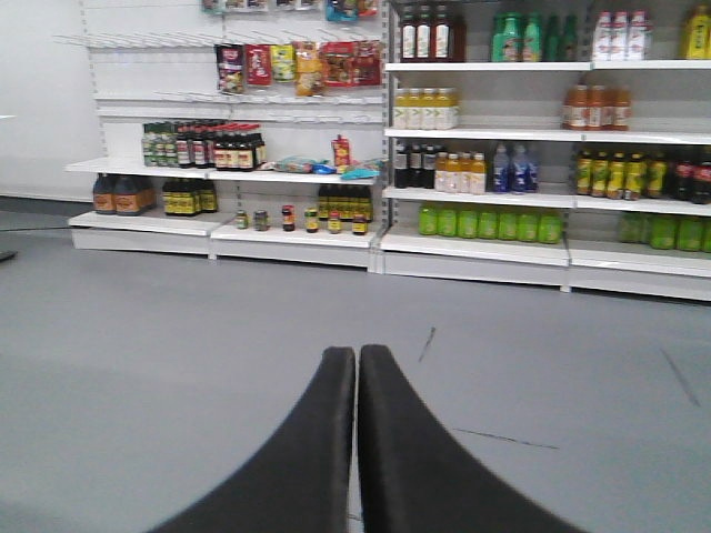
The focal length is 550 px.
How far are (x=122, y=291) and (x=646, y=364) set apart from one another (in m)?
2.189

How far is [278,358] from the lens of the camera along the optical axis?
1975mm

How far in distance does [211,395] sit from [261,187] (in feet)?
5.360

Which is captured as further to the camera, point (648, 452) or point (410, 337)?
point (410, 337)

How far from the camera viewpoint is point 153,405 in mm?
1708

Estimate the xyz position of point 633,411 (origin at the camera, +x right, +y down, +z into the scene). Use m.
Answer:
(0.845, 0.485, 1.666)

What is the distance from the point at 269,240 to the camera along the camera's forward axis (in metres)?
2.844

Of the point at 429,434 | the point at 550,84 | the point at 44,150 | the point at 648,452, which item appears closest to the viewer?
the point at 429,434

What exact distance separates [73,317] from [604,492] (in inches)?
80.39

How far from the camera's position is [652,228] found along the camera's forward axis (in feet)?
8.414

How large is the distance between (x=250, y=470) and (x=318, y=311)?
7.509 feet

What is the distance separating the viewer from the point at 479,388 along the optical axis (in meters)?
1.785

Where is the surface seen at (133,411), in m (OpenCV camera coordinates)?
(-0.660, 0.488, 1.677)

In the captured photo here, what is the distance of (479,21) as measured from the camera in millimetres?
2596

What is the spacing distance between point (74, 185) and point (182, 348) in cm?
214.9

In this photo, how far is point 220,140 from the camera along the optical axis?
2863mm

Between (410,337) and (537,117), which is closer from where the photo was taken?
(410,337)

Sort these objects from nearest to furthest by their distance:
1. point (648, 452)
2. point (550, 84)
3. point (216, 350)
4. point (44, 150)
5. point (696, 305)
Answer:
point (648, 452) < point (216, 350) < point (696, 305) < point (550, 84) < point (44, 150)

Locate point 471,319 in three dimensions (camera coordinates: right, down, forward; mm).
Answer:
(490, 285, 2266)

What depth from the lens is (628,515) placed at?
4.214ft

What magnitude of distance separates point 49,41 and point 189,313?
6.887 ft

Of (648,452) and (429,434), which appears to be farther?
(648,452)

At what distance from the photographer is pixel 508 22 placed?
233.4cm
